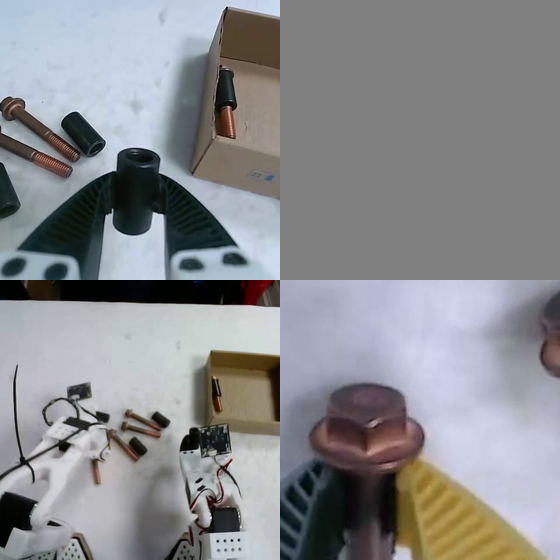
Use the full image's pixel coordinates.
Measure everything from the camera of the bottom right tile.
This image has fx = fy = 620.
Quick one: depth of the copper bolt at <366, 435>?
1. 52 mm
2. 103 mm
2.
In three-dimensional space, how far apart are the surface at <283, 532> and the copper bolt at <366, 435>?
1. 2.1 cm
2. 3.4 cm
1.
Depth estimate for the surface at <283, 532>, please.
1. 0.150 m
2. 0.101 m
2.
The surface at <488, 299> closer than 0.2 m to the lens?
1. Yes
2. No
1.
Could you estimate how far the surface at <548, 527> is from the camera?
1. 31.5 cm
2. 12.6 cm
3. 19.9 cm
2.
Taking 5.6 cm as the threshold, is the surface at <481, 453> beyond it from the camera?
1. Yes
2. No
1.
